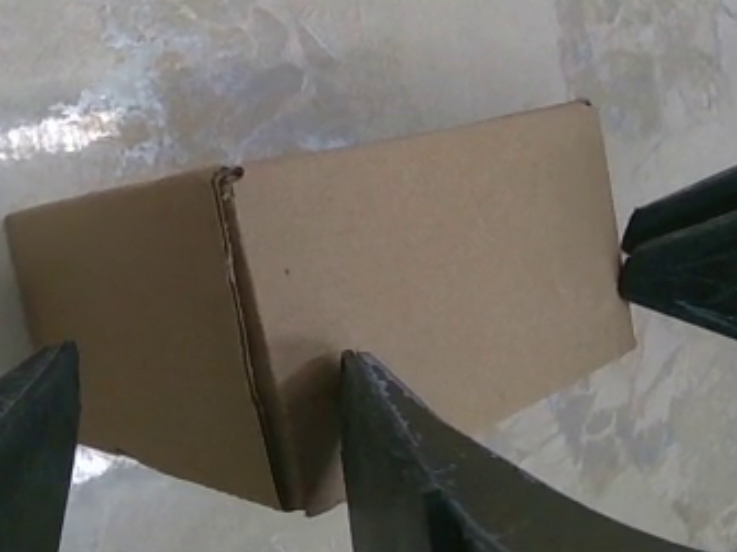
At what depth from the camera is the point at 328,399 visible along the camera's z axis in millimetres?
151

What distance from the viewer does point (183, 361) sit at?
0.526 feet

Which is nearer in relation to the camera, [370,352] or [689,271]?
[370,352]

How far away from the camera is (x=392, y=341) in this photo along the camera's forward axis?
0.162 meters

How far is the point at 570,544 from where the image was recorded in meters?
0.074

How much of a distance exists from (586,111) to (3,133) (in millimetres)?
146

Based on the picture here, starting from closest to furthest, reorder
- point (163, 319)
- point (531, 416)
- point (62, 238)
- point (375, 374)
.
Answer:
point (375, 374) < point (163, 319) < point (62, 238) < point (531, 416)

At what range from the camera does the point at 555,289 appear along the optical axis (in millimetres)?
193

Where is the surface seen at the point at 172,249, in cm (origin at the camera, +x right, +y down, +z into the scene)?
(-3.6, -0.5, 15.5)

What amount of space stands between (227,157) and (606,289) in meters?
0.118

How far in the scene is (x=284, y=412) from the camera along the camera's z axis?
5.71 inches

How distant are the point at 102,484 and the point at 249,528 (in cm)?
5.2

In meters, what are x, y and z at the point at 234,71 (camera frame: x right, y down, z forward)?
(-0.042, -0.064, 0.262)

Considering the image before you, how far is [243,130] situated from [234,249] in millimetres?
130

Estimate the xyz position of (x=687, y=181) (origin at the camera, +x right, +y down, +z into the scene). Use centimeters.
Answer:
(15.4, -4.7, 43.9)

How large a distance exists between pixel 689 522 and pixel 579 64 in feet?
0.712

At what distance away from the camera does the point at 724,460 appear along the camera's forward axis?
449mm

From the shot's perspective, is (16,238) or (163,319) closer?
(163,319)

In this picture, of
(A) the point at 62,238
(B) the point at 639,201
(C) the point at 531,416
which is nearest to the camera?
(A) the point at 62,238

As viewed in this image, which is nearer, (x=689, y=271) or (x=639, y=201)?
(x=689, y=271)

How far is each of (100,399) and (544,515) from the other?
13.4 cm

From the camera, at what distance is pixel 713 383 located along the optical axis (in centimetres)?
44.5

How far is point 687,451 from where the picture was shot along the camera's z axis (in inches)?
16.78
